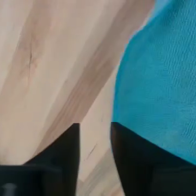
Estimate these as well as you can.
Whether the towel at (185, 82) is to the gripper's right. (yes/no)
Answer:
yes
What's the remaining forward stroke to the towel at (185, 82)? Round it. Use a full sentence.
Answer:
For the fingertips to be even with the towel at (185, 82), the arm must advance 0.06 meters.
